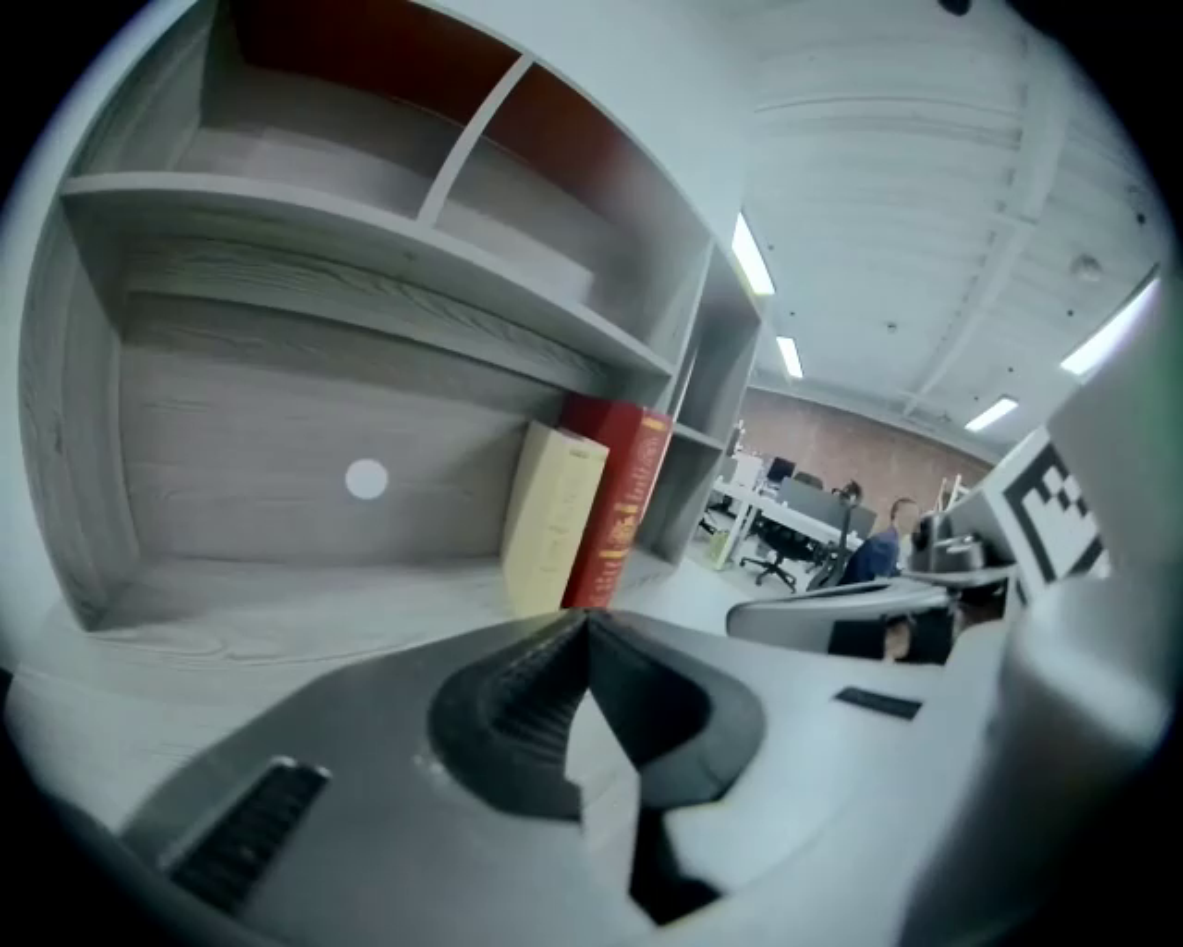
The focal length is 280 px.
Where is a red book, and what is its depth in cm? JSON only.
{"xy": [616, 504], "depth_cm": 29.6}
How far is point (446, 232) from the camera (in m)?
0.222
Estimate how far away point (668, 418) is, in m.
0.289
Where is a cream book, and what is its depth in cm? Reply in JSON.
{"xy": [555, 518], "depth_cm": 26.6}
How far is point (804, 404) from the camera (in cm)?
394.9
